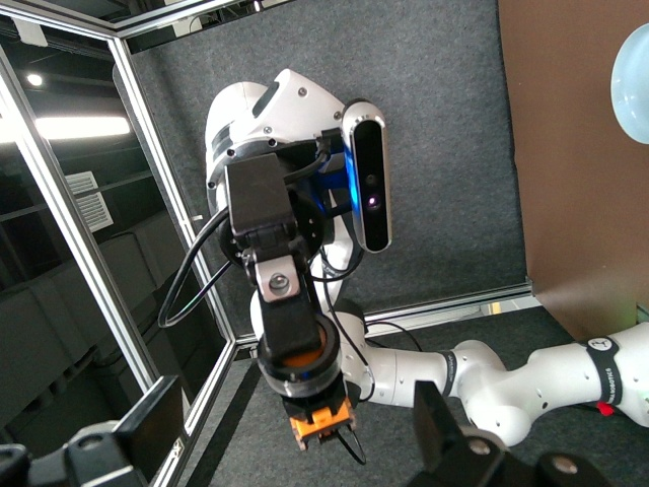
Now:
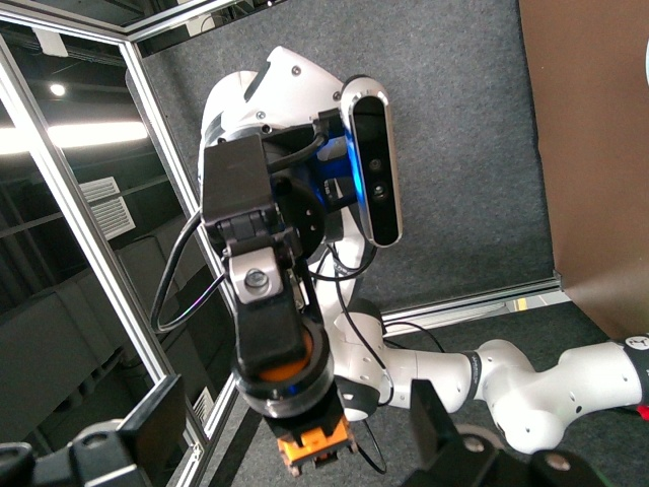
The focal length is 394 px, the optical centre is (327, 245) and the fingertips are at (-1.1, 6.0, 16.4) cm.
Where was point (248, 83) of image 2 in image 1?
[255, 99]
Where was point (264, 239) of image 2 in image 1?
[284, 248]
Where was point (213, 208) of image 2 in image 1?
[242, 220]
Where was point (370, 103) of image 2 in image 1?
[369, 127]
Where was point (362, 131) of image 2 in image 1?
[361, 150]
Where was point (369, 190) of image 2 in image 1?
[364, 201]
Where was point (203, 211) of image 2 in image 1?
[232, 222]
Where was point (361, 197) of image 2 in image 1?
[356, 207]
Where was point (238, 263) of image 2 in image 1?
[263, 268]
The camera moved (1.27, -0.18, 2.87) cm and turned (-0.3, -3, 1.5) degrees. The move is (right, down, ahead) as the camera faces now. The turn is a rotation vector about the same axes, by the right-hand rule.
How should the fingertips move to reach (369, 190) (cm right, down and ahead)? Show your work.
Match in image 1: (364, 201)
Lens distortion: small, but the shift is too small to rely on once the turn is undone
Depth ≈ 24.4 cm
Right of the camera = (x - centre x) × depth / focal length = (369 - 327) × 24.4 / 394 = 2.6 cm
Down from the camera = (y - centre y) × depth / focal length = (190 - 245) × 24.4 / 394 = -3.4 cm
Offset = (right, down, depth) - fingertips = (2.6, -3.4, 24.4) - (-1.1, 6.0, 16.4) = (3.7, -9.4, 8.0) cm
Is that point where the fingertips would close? no
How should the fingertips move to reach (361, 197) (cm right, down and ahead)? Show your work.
Match in image 1: (356, 207)
Lens distortion: small
Corrected for the turn = (356, 207) rotated by (0.3, 3, -1.5) degrees = (376, 204)
Parallax in x = 376 - 361 = 15 px
Pixels from centre = 376 - 327 = 49 px
Depth = (focal length × move right - pixels from centre × move ahead) / parallax = (394 × 1.27 - 49 × 2.87) / 15 = (500.38 - 140.63) / 15 = 359.75 / 15 = 24.0 cm
Right of the camera = (x - centre x) × depth / focal length = (361 - 327) × 24.0 / 394 = 2.1 cm
Down from the camera = (y - centre y) × depth / focal length = (197 - 245) × 24.0 / 394 = -2.9 cm
Offset = (right, down, depth) - fingertips = (2.1, -2.9, 24.0) - (-1.1, 6.0, 16.4) = (3.2, -8.9, 7.6) cm
Is that point where the fingertips would close? no
